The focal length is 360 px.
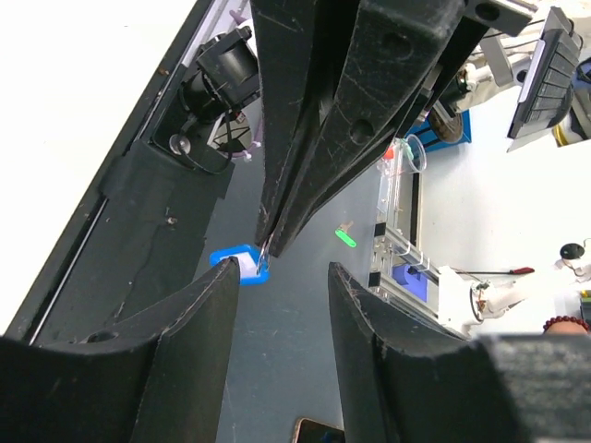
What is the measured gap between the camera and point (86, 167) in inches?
15.93

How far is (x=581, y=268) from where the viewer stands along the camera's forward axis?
747mm

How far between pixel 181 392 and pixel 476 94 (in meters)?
1.513

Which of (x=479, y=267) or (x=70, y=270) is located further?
(x=479, y=267)

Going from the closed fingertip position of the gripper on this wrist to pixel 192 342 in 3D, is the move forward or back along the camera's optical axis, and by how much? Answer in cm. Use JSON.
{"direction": "back", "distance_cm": 6.6}

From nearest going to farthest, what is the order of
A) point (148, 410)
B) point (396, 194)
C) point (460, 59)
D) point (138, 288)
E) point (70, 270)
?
point (148, 410) < point (460, 59) < point (70, 270) < point (138, 288) < point (396, 194)

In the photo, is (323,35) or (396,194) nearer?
(323,35)

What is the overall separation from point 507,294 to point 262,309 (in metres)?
0.619

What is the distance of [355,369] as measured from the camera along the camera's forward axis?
0.078 m

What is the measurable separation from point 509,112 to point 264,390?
2.651 m

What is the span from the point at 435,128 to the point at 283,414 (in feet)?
4.797

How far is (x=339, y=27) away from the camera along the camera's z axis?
10.8 centimetres

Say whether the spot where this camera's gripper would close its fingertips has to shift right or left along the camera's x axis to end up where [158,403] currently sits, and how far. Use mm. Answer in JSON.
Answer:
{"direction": "left", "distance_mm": 19}

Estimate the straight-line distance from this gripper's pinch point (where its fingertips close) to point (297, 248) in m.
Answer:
0.470

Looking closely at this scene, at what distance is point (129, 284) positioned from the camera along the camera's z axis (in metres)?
0.413

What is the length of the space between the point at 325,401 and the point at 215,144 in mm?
445

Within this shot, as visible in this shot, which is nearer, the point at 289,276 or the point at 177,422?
the point at 177,422

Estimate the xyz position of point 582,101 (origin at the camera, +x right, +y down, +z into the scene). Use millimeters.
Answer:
(1717, -736, 2134)

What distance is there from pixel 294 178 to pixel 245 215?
418 mm

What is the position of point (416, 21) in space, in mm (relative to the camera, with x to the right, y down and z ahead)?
(28, -46, 82)

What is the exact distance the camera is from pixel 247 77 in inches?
16.27

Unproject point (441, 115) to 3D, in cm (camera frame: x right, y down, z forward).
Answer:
(55.1, -40.8, 134.1)

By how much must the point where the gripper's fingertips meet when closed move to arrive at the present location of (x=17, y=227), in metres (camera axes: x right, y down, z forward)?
(-0.264, -0.015, 0.199)

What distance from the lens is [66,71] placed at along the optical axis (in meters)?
0.407

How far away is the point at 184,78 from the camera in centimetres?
50.6

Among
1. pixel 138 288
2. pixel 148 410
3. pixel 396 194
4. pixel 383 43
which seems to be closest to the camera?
pixel 148 410

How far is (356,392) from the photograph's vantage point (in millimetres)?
76
